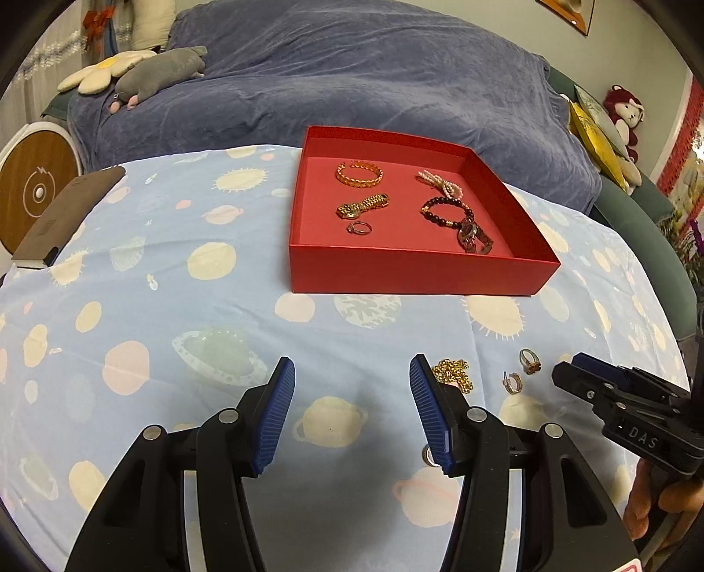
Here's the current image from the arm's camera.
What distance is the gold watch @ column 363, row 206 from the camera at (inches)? 10.7 in
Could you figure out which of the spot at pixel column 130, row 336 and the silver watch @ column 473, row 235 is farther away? The silver watch @ column 473, row 235
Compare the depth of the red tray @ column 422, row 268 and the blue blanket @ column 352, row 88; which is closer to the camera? The red tray
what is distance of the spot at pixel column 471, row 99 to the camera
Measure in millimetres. 823 mm
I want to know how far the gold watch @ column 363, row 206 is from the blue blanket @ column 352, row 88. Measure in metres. 0.674 m
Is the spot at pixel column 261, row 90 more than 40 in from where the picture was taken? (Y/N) N
